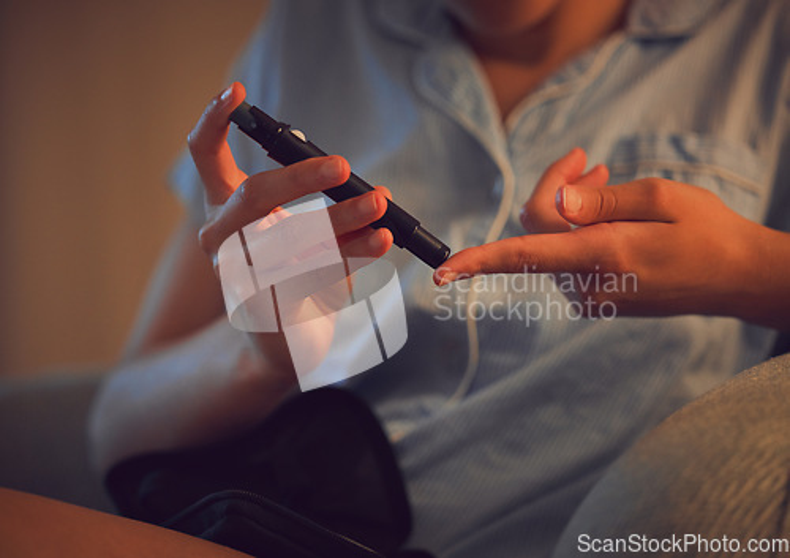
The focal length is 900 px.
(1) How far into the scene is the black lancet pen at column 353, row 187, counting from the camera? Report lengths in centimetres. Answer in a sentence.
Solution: From where the picture was taken, the black lancet pen at column 353, row 187 is about 36.4 centimetres away.
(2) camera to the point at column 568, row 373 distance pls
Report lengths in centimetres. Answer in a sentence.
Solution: The point at column 568, row 373 sits 51.4 centimetres from the camera.
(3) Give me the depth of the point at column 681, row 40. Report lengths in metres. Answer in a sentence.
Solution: Along the camera's viewing axis, the point at column 681, row 40 is 0.537 metres out.
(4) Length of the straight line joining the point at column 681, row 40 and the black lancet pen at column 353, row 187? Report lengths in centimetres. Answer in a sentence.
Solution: The actual distance between the point at column 681, row 40 and the black lancet pen at column 353, row 187 is close to 27.6 centimetres.
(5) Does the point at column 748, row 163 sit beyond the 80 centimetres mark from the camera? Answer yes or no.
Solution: no
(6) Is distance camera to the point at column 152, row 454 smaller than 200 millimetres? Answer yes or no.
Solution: no
